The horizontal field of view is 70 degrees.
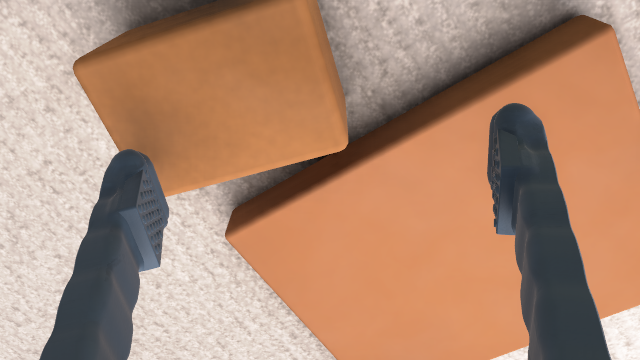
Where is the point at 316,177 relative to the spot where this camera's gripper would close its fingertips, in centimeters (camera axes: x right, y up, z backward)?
(-0.2, -0.5, -7.2)

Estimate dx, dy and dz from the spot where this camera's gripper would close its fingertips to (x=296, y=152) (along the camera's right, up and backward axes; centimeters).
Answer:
(-1.0, 0.5, -2.2)

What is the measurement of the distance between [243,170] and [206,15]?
0.066 meters

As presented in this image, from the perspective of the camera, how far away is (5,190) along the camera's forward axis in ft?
0.930

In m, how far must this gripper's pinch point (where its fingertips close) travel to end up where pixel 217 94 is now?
0.052

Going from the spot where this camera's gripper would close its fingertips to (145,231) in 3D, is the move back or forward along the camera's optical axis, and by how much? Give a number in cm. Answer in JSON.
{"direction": "back", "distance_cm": 3.0}

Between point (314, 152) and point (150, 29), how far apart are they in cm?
8.8

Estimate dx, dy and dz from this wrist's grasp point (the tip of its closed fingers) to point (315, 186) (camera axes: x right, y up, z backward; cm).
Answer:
(-0.2, -1.0, -6.7)

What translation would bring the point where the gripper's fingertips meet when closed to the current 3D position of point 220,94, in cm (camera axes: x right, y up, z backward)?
(-4.1, 2.8, -0.9)

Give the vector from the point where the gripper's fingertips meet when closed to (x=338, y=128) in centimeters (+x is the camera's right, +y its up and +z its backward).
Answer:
(0.8, 1.5, -1.7)

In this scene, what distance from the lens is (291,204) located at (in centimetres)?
24.8

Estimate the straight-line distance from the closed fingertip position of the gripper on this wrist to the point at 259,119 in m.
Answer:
0.035

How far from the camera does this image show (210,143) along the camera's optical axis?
19.7 centimetres

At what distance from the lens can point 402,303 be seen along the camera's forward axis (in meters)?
0.283

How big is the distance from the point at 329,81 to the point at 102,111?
96 millimetres

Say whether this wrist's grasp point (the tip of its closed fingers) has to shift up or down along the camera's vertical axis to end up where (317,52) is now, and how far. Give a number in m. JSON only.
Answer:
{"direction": "up", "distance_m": 0.043}

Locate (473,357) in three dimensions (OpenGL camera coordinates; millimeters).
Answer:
(103, -119, -307)

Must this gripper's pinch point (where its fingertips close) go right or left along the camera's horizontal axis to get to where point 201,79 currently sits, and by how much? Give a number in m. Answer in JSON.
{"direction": "left", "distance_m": 0.048}

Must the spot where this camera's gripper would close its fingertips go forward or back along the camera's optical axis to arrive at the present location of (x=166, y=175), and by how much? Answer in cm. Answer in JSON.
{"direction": "forward", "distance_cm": 2.9}

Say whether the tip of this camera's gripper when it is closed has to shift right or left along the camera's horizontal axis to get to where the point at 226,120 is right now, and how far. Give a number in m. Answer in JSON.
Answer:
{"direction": "left", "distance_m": 0.039}
